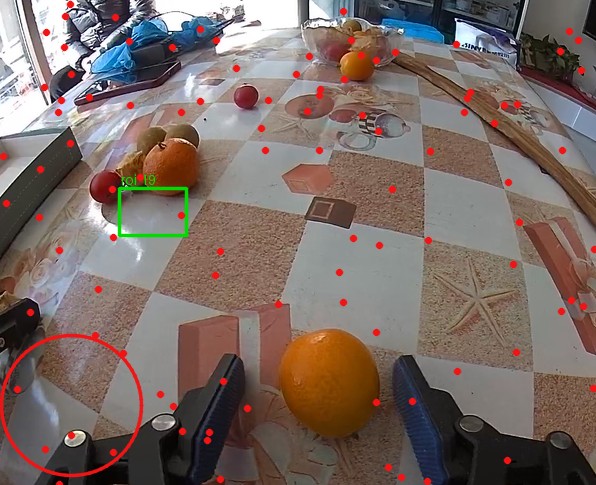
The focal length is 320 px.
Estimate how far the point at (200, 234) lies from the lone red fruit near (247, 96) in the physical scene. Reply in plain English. Roughly 14.9 cm in a straight line.
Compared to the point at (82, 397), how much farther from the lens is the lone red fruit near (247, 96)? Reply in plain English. My estimate is 14.3 cm.
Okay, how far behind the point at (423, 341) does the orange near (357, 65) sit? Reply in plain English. Just about 16.0 cm.
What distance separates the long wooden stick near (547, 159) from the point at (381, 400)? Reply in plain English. Around 23.8 cm.
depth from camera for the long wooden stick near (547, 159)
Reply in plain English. Roughly 19.9 cm.
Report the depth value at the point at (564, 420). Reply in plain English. The point at (564, 420) sits about 9.0 cm away.
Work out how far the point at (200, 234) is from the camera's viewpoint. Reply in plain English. Maybe 16.8 cm.
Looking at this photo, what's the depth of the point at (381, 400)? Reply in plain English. Somewhere near 11.0 cm.
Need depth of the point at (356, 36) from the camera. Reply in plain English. Roughly 29.9 cm.
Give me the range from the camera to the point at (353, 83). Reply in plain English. It's 30.0 cm away.
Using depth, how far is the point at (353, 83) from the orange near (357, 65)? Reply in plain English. Looks like 2.1 cm.
